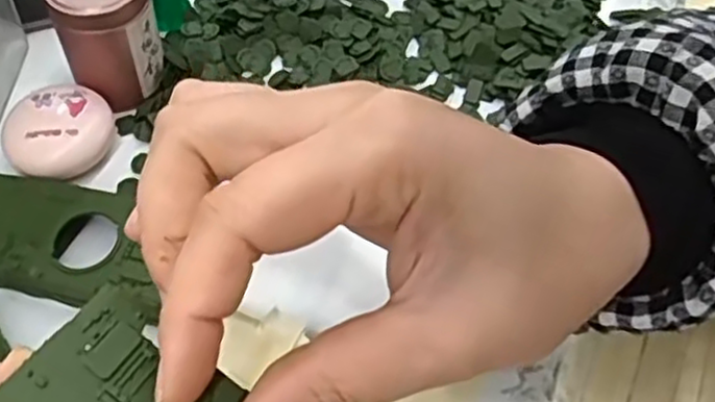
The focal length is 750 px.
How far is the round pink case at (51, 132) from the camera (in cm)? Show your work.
Endpoints: (0, 133), (115, 133)
Real size ≈ 5.2 cm
Apparent size = 115 - 0 = 115 px
Distance = focal length * real size / apparent size = 750 * 5.2 / 115 = 33.9 cm
